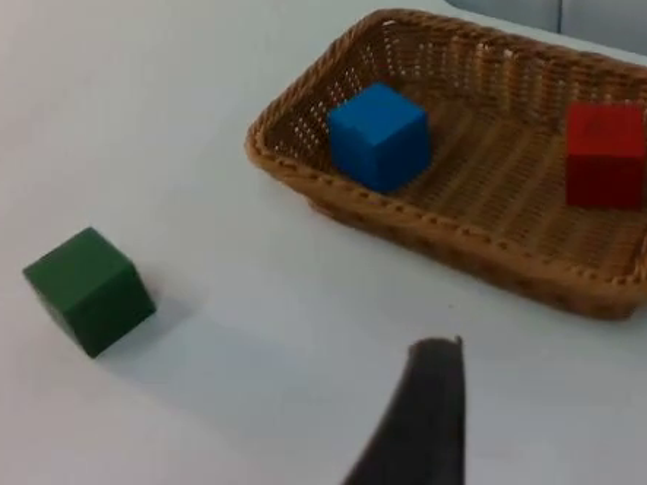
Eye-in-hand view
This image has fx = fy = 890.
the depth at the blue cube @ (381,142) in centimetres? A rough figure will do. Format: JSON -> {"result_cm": 58}
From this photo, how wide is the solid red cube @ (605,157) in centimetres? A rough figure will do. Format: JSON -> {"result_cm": 5}
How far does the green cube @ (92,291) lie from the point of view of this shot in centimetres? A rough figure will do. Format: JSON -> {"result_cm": 52}
